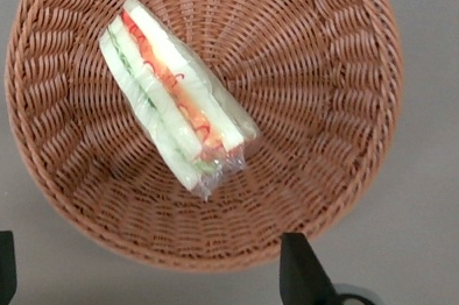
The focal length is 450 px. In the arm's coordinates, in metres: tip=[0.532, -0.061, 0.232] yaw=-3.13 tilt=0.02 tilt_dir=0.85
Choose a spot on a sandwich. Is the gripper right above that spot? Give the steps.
Sandwich: at (176, 99)
Spot straight below the gripper: (166, 145)
Error right in the image ≈ 0.006 m
Error up in the image ≈ 0.027 m
Image right, in the arm's axes = (cos(yaw), sin(yaw)) = (cos(-3.13), sin(-3.13)) = (-1.000, -0.012)
Image up, in the arm's axes = (-sin(yaw), cos(yaw)) = (0.012, -1.000)
Move = error right × image right + error up × image up = 0.006 × (-1.000, -0.012) + 0.027 × (0.012, -1.000) = (-0.006, -0.027) m
Target = tip + move = (0.532, -0.061) + (-0.006, -0.027) = (0.526, -0.088) m
Length of the move = √((-0.006)² + (-0.027)²) = 0.028 m
Lined up (within 0.02 m)? 0.028 ≥ 0.02, so no
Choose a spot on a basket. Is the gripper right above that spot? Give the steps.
Basket: at (333, 158)
Spot straight below the gripper: (166, 145)
Error right in the image ≈ 0.131 m
Error up in the image ≈ -0.038 m
Image right, in the arm's axes = (cos(yaw), sin(yaw)) = (cos(-3.13), sin(-3.13)) = (-1.000, -0.012)
Image up, in the arm's axes = (-sin(yaw), cos(yaw)) = (0.012, -1.000)
Move = error right × image right + error up × image up = 0.131 × (-1.000, -0.012) + (-0.038) × (0.012, -1.000) = (-0.131, 0.036) m
Target = tip + move = (0.532, -0.061) + (-0.131, 0.036) = (0.401, -0.025) m
Length of the move = √((-0.131)² + 0.036²) = 0.136 m
Lined up (within 0.02 m)? 0.136 ≥ 0.02, so no
